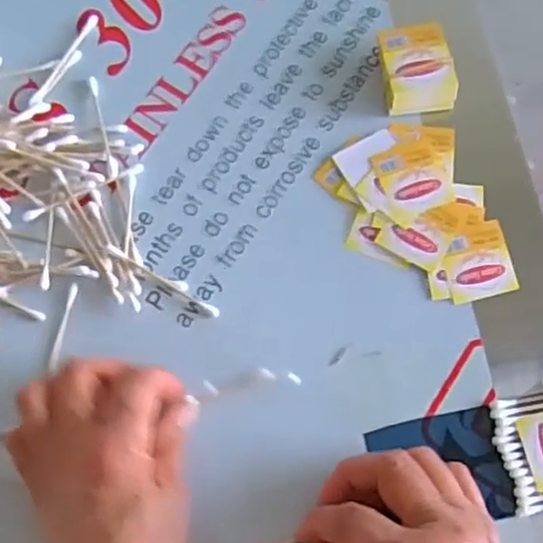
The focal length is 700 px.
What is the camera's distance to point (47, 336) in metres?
0.40

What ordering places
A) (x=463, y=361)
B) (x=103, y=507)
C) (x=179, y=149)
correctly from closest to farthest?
(x=103, y=507) < (x=463, y=361) < (x=179, y=149)

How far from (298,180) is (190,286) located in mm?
91

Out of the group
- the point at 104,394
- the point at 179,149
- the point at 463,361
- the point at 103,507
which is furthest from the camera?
the point at 179,149

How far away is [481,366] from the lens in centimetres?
38.6

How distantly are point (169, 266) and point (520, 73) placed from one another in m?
0.72

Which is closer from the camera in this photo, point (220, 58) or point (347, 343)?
point (347, 343)

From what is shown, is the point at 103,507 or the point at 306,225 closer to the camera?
the point at 103,507

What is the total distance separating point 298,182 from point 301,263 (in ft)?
0.17

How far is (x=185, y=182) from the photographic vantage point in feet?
1.40

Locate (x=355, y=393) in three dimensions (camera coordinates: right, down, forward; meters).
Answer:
(0.046, 0.067, 0.383)

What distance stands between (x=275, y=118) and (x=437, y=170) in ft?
0.34

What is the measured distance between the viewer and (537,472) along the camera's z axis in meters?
0.36

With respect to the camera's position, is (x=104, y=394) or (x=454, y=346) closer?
(x=104, y=394)

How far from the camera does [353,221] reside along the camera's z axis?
1.357 feet

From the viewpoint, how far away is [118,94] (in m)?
0.45

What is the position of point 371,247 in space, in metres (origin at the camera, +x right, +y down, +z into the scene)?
(0.058, -0.014, 0.408)

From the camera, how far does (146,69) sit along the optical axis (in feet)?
1.48

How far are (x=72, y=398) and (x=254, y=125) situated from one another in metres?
0.20

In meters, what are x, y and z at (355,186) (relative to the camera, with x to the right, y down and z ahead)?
(0.050, -0.050, 0.417)

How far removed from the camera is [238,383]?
1.247 feet

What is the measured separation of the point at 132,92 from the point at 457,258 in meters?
0.23

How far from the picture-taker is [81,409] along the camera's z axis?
1.122 ft
